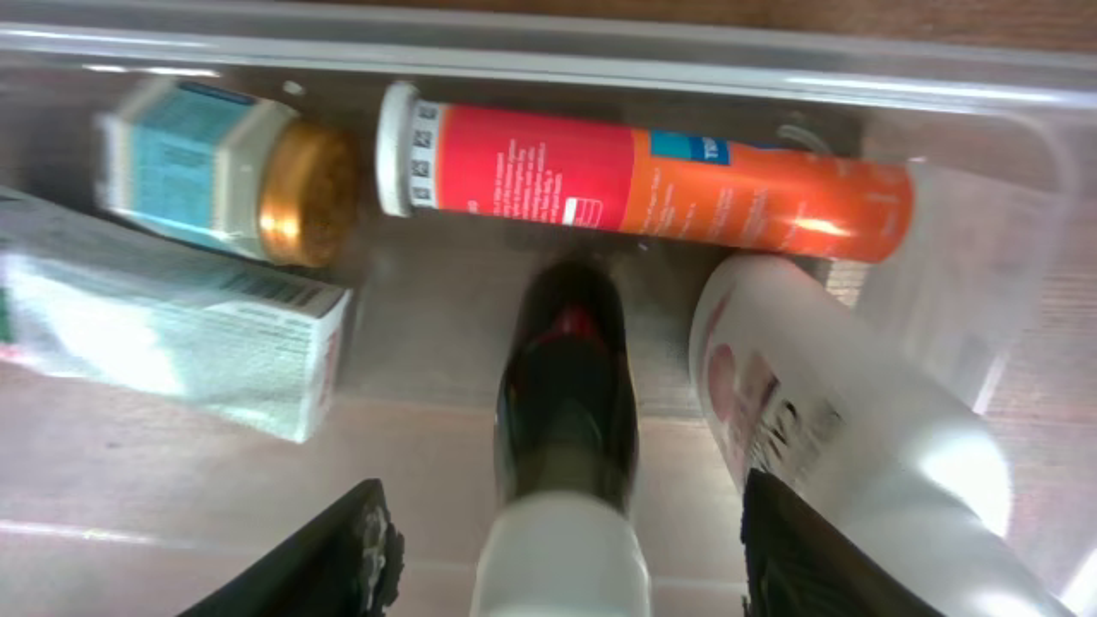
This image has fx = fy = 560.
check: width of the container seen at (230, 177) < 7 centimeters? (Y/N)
Y
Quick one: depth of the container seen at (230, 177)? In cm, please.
13.3 centimeters
